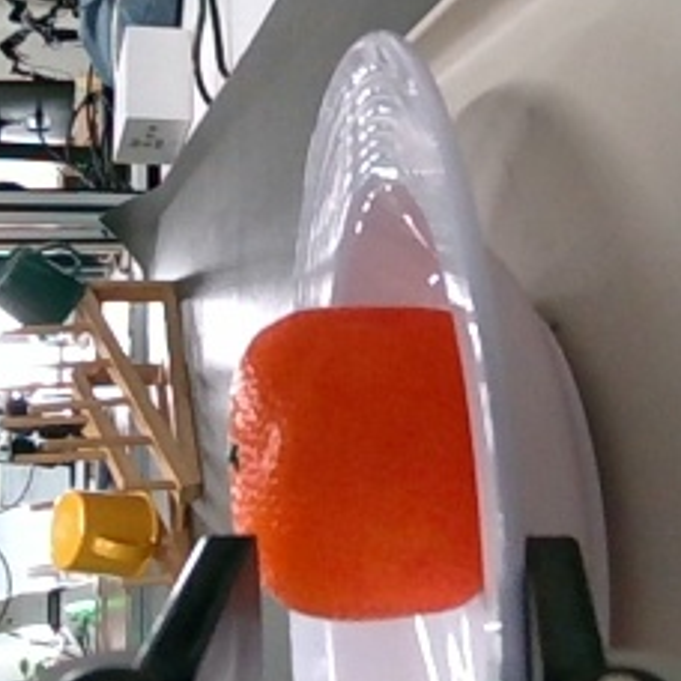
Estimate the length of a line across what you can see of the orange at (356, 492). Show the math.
True size ≈ 5.8 cm
Opposite edges: (349, 305), (362, 618)
Size in pixels = √((362 - 349)² + (618 - 305)²) = 313 px
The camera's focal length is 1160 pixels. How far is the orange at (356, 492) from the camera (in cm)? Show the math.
Depth = focal length × true size / size in pixels = 1160 × 5.8 / 313 = 21.5 cm
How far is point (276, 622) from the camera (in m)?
0.55
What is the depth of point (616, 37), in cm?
21.8
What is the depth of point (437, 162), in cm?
19.1
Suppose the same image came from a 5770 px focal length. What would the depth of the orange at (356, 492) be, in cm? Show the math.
Depth = focal length × true size / size in pixels = 5770 × 5.8 / 313 = 106.9 cm
